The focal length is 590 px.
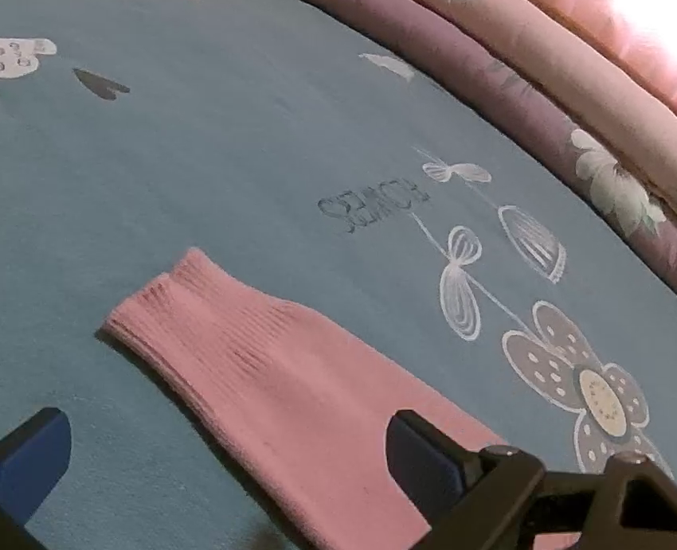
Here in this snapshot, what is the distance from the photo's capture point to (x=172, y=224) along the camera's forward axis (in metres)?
0.267

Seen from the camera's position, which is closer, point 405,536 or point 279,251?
point 405,536

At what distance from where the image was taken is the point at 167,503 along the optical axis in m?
0.165

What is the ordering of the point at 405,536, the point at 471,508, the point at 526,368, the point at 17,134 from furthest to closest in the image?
1. the point at 526,368
2. the point at 17,134
3. the point at 405,536
4. the point at 471,508

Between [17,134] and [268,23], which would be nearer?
[17,134]

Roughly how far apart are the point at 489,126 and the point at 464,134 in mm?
137

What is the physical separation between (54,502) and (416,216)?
12.73 inches

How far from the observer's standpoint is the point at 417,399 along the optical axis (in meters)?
0.255

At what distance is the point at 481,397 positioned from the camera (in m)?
0.297

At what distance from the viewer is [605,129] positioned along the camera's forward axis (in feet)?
2.580

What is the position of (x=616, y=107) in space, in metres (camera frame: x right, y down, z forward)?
(0.411, -0.237, 0.770)

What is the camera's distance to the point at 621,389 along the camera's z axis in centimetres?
40.5

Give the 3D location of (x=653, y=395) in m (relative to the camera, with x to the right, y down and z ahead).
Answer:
(0.264, 0.096, 0.435)

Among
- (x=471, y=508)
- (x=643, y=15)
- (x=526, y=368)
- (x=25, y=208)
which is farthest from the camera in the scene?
(x=643, y=15)

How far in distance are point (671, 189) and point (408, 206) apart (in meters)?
0.552

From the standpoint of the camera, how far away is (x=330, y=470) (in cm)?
20.2

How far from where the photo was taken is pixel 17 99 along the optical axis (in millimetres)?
278

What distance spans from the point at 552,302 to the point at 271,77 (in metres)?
0.298

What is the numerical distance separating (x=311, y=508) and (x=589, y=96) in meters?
0.783

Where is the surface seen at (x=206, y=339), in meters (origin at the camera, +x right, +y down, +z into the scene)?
(-0.049, 0.024, 0.217)

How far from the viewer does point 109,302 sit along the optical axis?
0.693 feet

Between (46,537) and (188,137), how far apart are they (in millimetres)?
256

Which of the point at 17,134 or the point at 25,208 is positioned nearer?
the point at 25,208
